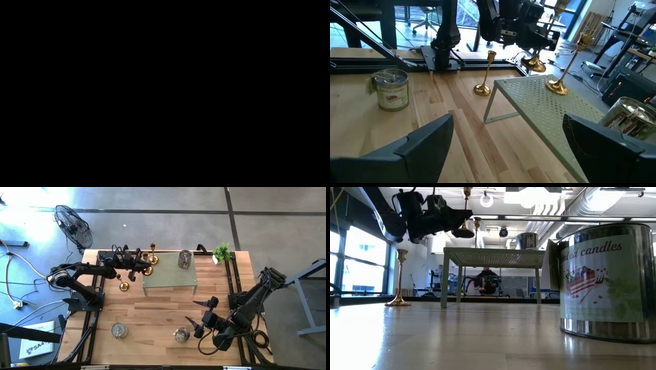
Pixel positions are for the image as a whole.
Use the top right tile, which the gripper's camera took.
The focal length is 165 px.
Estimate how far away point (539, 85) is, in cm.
46.2
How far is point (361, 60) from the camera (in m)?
0.558
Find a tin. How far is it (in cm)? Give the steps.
Pixel: (391, 90)
Edges: (387, 68), (387, 110)
Size in the image = 110 - 68 = 42 px
Actual size ≈ 11.2 cm
Distance = focal length * actual size / size in the image = 165 * 11.2 / 42 = 44.0 cm
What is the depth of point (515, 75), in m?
0.801
